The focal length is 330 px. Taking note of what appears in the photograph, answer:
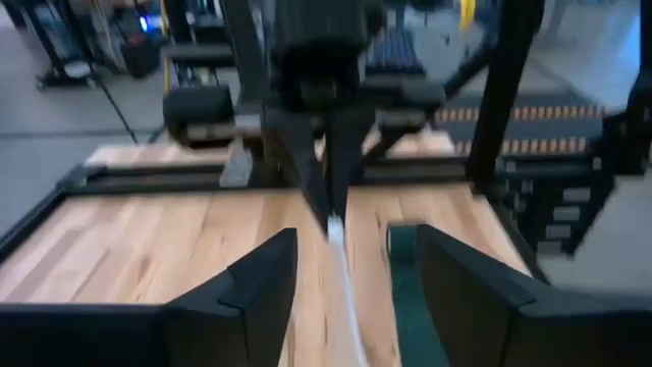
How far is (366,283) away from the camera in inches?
16.37

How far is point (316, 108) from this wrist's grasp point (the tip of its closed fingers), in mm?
131

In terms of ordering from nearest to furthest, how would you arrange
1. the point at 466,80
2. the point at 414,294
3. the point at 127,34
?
the point at 414,294, the point at 466,80, the point at 127,34

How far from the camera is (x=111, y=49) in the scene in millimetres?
3612

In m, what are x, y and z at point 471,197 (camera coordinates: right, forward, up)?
(0.236, 0.545, -0.017)

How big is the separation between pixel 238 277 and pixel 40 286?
51.9 cm

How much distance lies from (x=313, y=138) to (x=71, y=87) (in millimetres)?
4611

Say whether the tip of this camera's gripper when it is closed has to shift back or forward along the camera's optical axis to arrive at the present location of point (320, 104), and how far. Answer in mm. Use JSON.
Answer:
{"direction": "forward", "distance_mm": 108}

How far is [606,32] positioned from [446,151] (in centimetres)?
581.9

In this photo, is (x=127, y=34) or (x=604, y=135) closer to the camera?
(x=604, y=135)

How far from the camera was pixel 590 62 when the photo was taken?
3.774 meters

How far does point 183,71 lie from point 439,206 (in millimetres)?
799

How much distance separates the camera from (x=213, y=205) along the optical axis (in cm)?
54.9

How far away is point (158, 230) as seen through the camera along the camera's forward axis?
1.654 ft

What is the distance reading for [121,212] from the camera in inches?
21.38

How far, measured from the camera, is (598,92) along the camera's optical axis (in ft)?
10.173

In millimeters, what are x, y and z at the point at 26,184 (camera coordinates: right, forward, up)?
(-2000, 2164, 19)

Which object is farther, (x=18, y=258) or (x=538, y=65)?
(x=538, y=65)

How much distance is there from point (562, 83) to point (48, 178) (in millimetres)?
4711

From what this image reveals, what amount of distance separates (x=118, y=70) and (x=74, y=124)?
4.005ft

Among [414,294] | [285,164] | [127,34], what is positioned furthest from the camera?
[127,34]

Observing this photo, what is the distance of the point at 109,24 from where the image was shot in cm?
351.4

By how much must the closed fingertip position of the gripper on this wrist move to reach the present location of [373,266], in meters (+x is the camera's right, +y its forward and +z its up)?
(0.049, 0.327, -0.086)

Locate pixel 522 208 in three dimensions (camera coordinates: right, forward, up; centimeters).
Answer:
(35.5, 60.2, -4.0)

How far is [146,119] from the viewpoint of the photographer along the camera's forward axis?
2.844 meters

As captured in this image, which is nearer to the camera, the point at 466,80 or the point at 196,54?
the point at 466,80

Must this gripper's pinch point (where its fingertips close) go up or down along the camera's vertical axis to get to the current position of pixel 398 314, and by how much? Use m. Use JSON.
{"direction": "down", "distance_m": 0.127}
